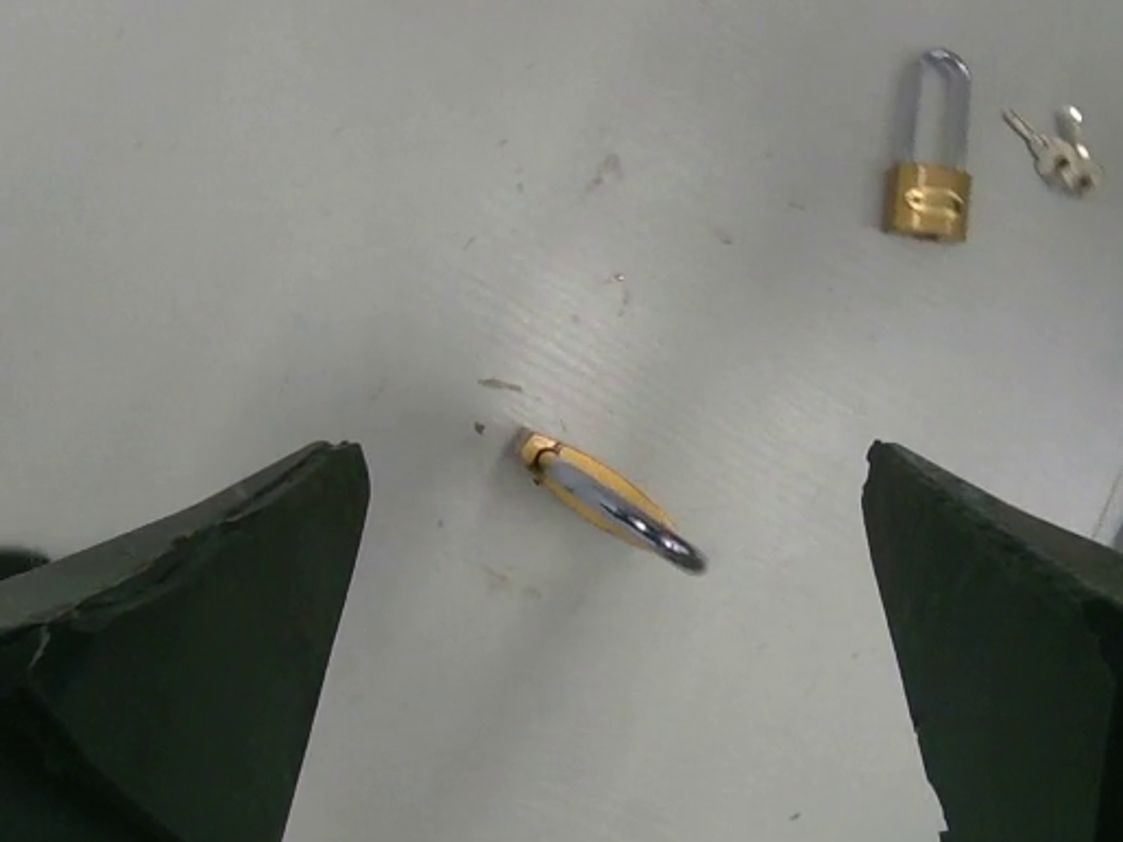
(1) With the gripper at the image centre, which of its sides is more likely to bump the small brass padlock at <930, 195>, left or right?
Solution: right
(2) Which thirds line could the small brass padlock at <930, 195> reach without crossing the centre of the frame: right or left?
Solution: right
